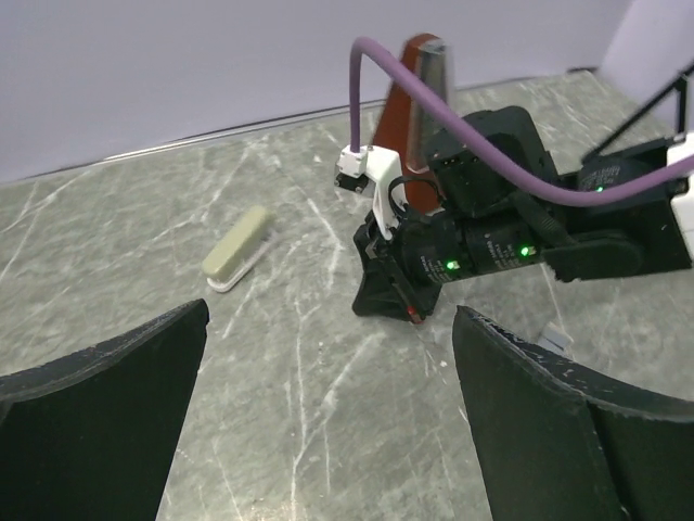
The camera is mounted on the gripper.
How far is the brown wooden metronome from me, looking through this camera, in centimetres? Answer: 49.7 centimeters
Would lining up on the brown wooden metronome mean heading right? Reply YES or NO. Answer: YES
